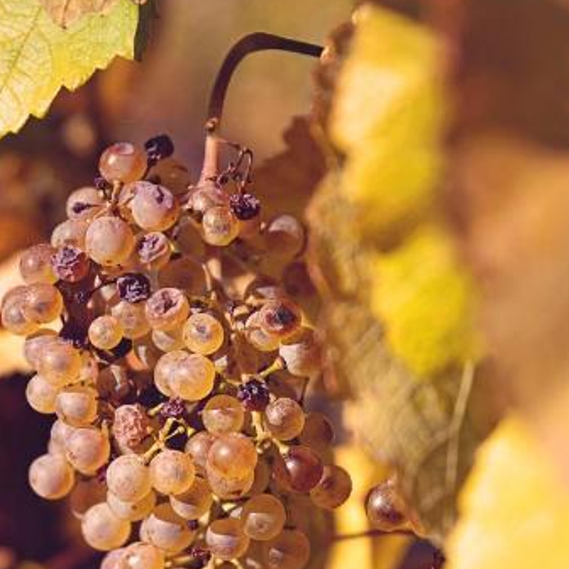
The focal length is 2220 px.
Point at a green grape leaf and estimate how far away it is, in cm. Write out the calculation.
Location: (386, 381)
Edge pixels: (312, 202), (454, 517)
Size in pixels = sqrt((454 - 312)**2 + (517 - 202)**2) = 346 px
True size ~ 7.6 cm
Distance = focal length * true size / size in pixels = 2220 * 7.6 / 346 = 48.8 cm
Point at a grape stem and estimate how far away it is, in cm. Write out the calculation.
Location: (227, 75)
Edge pixels: (202, 180), (275, 34)
Size in pixels = sqrt((275 - 202)**2 + (180 - 34)**2) = 163 px
True size ~ 4.0 cm
Distance = focal length * true size / size in pixels = 2220 * 4.0 / 163 = 54.5 cm
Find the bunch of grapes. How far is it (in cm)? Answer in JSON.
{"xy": [187, 461], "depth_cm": 51.1}
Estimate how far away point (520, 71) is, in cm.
37.8
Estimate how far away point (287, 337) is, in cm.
52.3
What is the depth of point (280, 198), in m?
0.592
